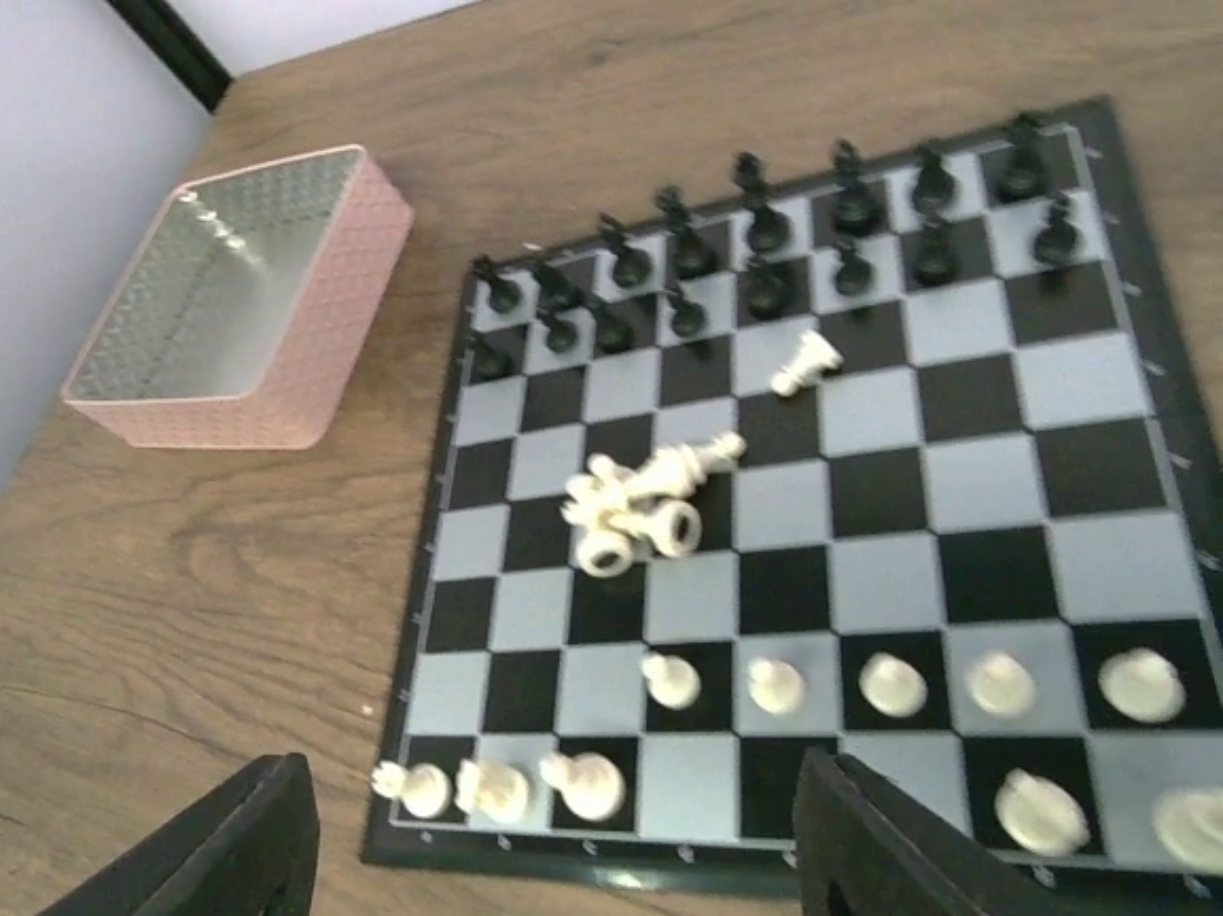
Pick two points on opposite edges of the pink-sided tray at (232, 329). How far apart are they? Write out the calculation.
Physical size ≈ 19.4 cm
Edges: (175, 446), (323, 150)
Size in pixels = sqrt((323 - 175)^2 + (446 - 150)^2) = 331 px
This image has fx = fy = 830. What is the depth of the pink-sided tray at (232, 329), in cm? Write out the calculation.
Depth = focal length * physical size / size in pixels = 830 * 19.4 / 331 = 48.6 cm
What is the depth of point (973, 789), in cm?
22.5
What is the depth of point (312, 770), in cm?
34.8
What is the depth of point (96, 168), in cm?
68.5
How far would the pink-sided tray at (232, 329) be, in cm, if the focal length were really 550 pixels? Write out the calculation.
Depth = focal length * physical size / size in pixels = 550 * 19.4 / 331 = 32.2 cm
